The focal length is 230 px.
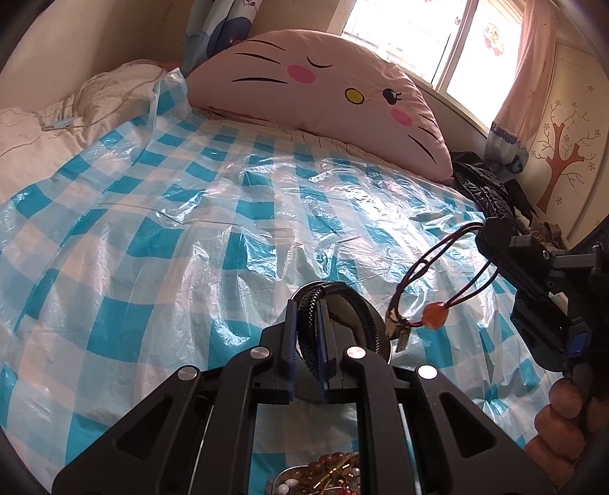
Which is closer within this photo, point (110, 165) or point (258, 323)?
point (258, 323)

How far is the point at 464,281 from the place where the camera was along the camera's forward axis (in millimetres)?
365

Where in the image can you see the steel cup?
[385, 344]

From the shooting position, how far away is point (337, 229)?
36.6 cm

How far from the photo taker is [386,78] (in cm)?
67.9

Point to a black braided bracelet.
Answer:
[365,316]

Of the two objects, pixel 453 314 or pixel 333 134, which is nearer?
pixel 453 314

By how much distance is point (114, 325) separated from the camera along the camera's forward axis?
141mm

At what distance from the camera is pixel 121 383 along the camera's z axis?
0.360 ft

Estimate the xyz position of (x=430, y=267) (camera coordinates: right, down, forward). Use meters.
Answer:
(0.203, 0.031, 0.332)

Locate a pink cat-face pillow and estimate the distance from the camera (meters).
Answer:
(324, 88), 0.656 meters

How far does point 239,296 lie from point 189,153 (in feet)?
1.22

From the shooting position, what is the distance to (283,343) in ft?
0.28

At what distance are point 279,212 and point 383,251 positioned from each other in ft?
0.56

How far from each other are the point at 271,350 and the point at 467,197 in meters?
1.03

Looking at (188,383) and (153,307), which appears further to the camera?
(153,307)

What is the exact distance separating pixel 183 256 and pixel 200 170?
25.2 cm

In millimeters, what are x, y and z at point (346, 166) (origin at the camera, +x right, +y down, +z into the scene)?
(128, -233, 640)

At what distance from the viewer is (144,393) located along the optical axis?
0.11 m

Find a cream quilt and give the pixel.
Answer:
[57,114]

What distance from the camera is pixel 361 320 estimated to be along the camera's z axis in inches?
7.52
